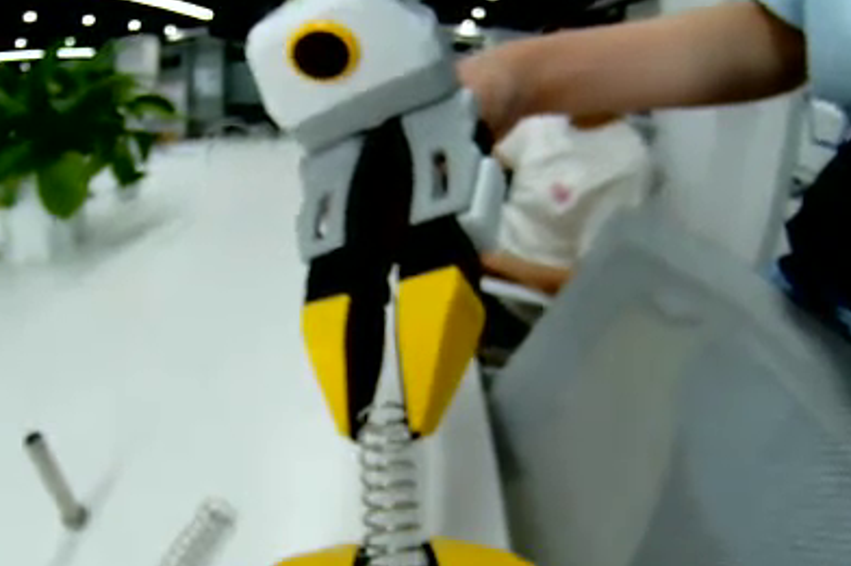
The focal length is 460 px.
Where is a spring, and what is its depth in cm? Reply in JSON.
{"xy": [396, 551], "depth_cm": 10.9}
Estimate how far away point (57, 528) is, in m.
0.182
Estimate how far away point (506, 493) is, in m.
0.250
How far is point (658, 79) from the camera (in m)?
0.248
